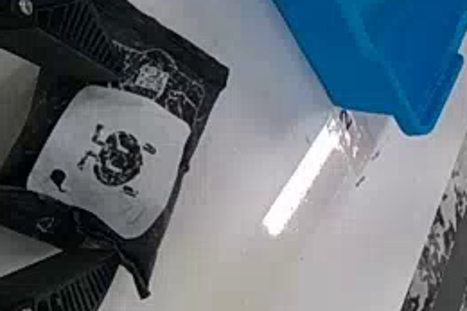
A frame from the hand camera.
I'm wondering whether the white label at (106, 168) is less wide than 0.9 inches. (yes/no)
No
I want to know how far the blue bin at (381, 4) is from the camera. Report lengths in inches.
That's 15.4 inches.
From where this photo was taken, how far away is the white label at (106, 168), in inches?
Around 6.7 inches.
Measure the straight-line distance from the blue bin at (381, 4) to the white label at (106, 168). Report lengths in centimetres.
I get 33.3 centimetres.
